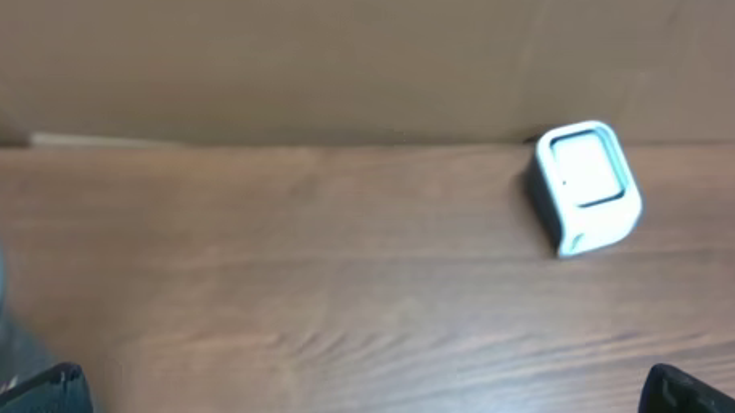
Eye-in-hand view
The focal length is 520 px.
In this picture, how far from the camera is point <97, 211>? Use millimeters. Its depth is about 624 mm.
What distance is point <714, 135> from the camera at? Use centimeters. Looks like 68.0 cm.
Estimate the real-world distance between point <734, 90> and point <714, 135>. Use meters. It comes to 0.081 m.
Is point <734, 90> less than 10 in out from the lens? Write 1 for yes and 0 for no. 0
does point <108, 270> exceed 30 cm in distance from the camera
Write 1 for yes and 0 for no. 1
